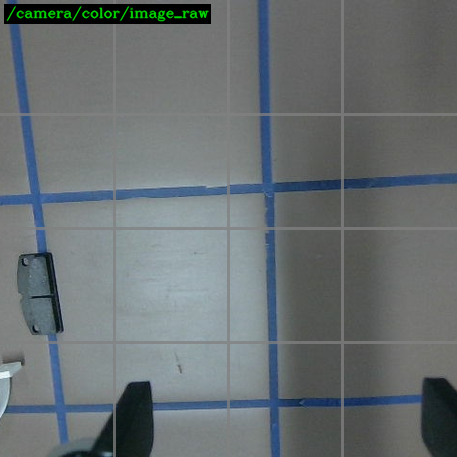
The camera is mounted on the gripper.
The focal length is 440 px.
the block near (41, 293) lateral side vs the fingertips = left
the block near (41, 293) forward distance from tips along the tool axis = 29.8 cm
